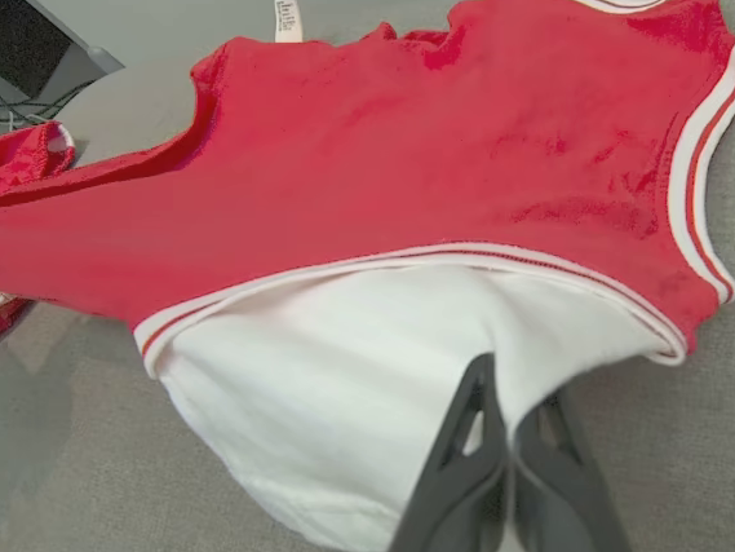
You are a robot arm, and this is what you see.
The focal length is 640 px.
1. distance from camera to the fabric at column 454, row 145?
roughly 0.322 metres
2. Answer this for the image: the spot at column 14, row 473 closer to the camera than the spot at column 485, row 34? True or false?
false
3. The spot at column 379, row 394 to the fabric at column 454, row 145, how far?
roughly 0.208 metres
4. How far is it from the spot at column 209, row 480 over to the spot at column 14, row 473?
roughly 0.169 metres
